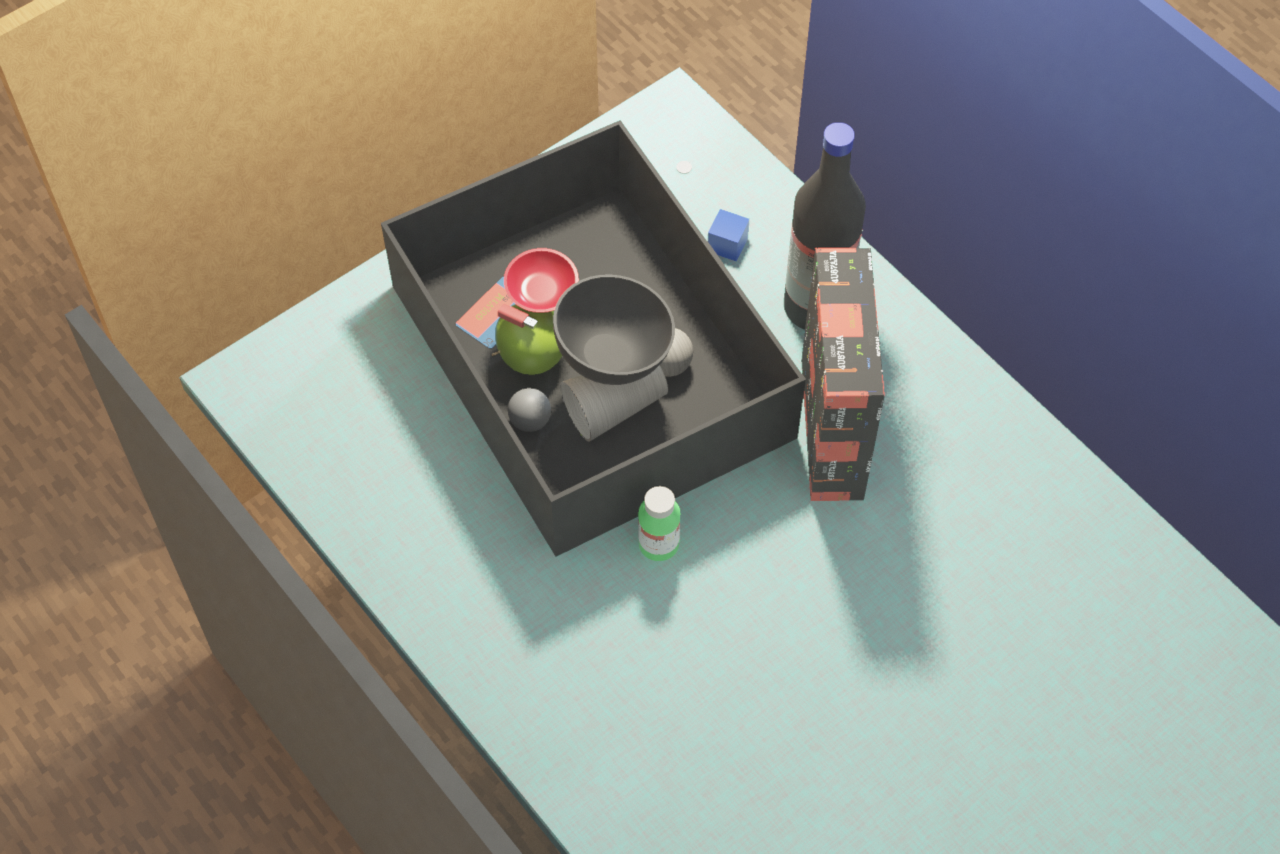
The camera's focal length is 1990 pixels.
Q1. So how far away from us is the bottle located at (822, 218) in this picture? [metres] A rough figure will do.
A1. 2.1

Q2. What distance is the bowl located at (539, 279) from the camera at? [metres] A rough figure will do.
A2. 2.2

Q3. In three-dimensional space, how far apart are the bottle located at (822, 218) and the bowl located at (539, 279)? [metres] A rough figure will do.
A3. 0.3

Q4. What's the depth to the spot at pixel (671, 268)? [metres] A rough figure will do.
A4. 2.3

Q5. 1.3 meters — is the block located at (728, 234) closer than that to the camera? (yes/no)
A5. no

Q6. Along the viewing direction, how far away is the spot at pixel (574, 477)? [metres] A rough figure will do.
A6. 2.1

Q7. How far is the spot at pixel (693, 302) away from the block located at (728, 234)? [metres] A rough figure will do.
A7. 0.1

